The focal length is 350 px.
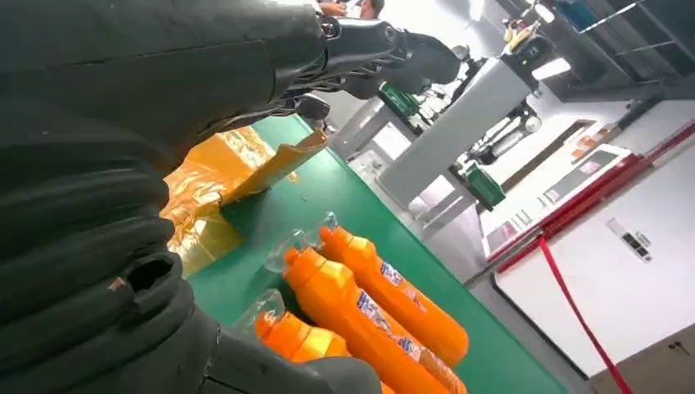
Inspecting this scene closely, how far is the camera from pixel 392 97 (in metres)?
2.541

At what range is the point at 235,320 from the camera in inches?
14.22

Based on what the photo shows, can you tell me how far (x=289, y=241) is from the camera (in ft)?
1.512

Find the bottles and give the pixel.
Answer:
(353, 312)
